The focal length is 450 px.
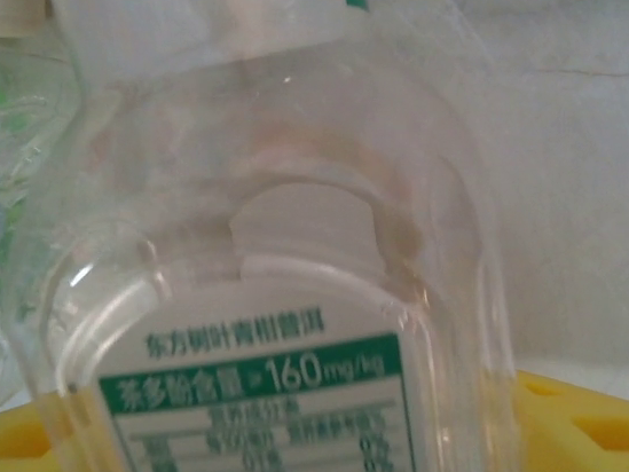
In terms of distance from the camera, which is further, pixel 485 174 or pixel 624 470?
pixel 485 174

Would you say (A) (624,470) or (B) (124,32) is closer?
(A) (624,470)

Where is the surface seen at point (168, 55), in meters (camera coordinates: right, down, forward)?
(-0.031, -0.038, 0.094)

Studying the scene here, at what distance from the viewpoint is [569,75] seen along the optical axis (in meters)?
0.086

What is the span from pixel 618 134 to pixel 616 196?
0.013m

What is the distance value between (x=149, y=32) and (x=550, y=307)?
105 mm

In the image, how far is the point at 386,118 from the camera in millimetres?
95

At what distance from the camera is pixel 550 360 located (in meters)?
0.103

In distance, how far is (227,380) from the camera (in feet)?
0.177

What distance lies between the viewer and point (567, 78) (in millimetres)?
86

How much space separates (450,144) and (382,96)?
0.057 feet

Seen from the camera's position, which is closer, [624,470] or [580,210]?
[624,470]

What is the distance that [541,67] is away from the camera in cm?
8.6

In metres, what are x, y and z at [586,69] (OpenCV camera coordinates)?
(0.052, -0.032, 0.085)

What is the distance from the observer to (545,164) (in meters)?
0.091

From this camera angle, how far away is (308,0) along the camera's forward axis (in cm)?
8.8

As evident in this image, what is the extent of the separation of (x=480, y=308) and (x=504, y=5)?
0.063m

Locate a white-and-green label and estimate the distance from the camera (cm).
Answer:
(270, 380), 5.4 cm
